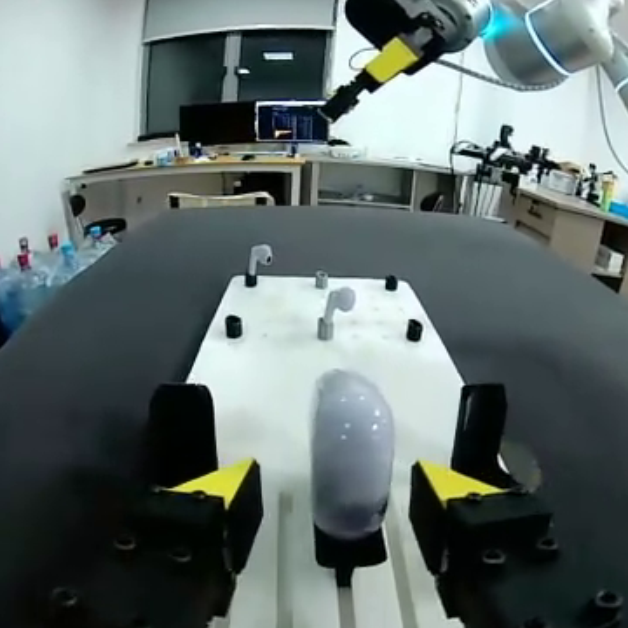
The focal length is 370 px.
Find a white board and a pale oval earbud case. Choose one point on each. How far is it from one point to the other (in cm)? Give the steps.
White board: at (285, 372), depth: about 20.7 cm
Pale oval earbud case: at (351, 449), depth: about 9.1 cm
Offset in the image plane: about 3.3 cm
Depth offset = 20.7 - 9.1 = 11.6 cm
Straight-line distance = sqrt(offset in the image plane^2 + depth offset^2) = sqrt(3.3^2 + 11.6^2) = 12.1 cm
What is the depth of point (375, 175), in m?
2.501
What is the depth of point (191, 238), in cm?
44.6
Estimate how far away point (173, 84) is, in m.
2.267
